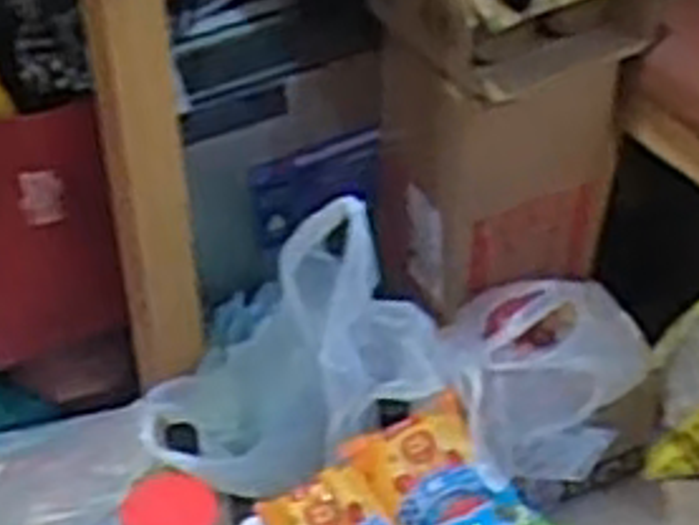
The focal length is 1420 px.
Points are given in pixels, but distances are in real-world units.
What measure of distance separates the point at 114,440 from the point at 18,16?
0.454 meters

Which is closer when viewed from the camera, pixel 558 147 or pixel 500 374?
pixel 500 374

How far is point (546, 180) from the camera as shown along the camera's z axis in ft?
4.969

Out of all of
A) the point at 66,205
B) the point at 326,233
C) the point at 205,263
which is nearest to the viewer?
the point at 326,233

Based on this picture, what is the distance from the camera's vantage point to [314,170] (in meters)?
1.599

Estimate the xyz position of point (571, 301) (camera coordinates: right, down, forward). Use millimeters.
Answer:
(224, 39, 1427)

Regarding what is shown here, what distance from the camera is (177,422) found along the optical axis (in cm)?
141.4

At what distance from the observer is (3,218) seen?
148.0 cm

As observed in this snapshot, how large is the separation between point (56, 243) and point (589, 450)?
0.613m

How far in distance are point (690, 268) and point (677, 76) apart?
466 mm

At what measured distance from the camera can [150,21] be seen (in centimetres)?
139.8

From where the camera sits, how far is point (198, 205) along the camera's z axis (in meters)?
1.572

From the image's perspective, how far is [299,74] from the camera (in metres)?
1.505

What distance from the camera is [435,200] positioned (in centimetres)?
147.8

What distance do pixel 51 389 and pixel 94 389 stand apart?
5.1 cm

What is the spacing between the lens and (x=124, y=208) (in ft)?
5.036

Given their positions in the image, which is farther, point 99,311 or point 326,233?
point 99,311

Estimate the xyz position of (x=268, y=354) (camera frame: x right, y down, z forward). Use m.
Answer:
(-0.078, 0.089, 1.371)

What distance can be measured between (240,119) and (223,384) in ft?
0.977

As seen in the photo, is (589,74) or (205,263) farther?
(205,263)

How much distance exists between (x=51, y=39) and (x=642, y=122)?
60.8cm

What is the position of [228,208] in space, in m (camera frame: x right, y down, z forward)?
(-0.134, -0.060, 1.588)

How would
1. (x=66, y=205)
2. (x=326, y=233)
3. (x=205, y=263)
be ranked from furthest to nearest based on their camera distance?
(x=205, y=263) > (x=66, y=205) > (x=326, y=233)
